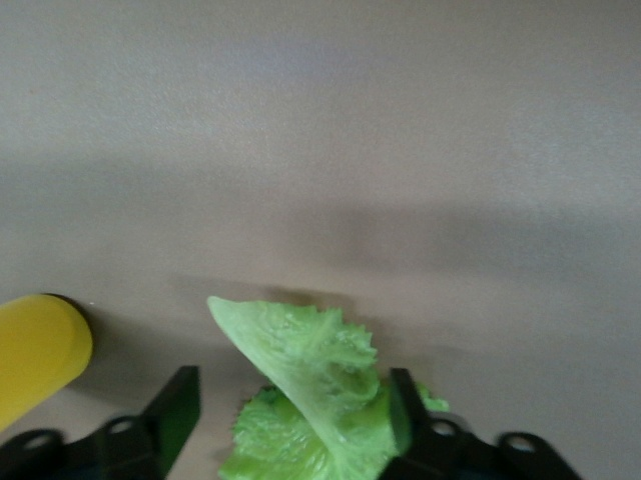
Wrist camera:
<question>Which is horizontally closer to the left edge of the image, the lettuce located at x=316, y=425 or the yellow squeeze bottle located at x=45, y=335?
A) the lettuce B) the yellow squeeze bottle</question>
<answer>B</answer>
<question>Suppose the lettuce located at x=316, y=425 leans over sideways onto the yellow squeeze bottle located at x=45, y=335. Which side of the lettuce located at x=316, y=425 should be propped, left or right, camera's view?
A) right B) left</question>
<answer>B</answer>
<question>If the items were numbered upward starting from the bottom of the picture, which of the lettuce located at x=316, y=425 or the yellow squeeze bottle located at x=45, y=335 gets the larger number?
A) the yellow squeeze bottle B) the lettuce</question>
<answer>A</answer>
